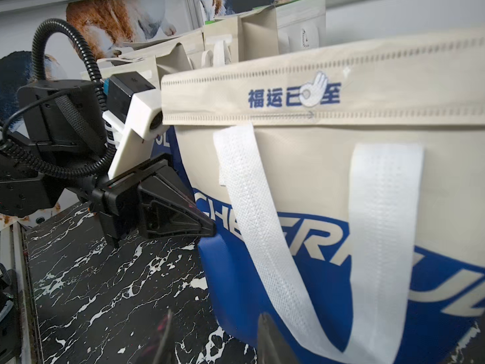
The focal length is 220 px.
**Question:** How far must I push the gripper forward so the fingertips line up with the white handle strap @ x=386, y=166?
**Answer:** 1.9 cm

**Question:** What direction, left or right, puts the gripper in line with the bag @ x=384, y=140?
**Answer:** right

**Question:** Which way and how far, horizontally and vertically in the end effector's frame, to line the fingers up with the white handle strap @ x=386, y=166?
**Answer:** 6.4 cm right, 6.0 cm up

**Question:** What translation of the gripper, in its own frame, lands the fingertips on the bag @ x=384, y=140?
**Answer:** 6.5 cm right, 6.8 cm up, 2.6 cm forward

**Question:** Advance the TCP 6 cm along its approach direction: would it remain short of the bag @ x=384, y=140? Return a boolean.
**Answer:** false

